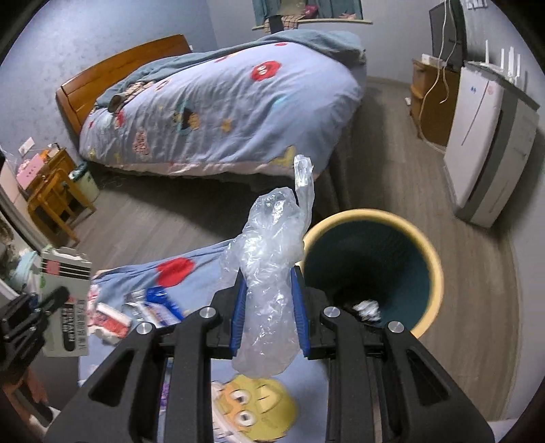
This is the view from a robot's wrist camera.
> Checking: how far is the cloth-covered table at pixel (204, 262) from my camera right now?
A. 11.4 cm
B. 6.2 cm
C. 38.3 cm
D. 20.9 cm
C.
> Looking at this photo, what's the depth of pixel (373, 78)?
A. 794.7 cm
B. 503.4 cm
C. 201.9 cm
D. 318.8 cm
C.
> Looking at this photo, is pixel (328, 55) or pixel (380, 97) farther from where the picture was taken?
A. pixel (328, 55)
B. pixel (380, 97)
B.
> Which has the larger distance to the camera, pixel (221, 219) or pixel (266, 66)?
A. pixel (266, 66)
B. pixel (221, 219)
B.
> From where this photo was taken, how far away is pixel (400, 254)?
A. 20.4 cm
B. 62.7 cm
C. 35.7 cm
D. 11.6 cm
C.
> What's the range from the camera to pixel (372, 264)?
A. 43.5 cm
B. 28.4 cm
A.
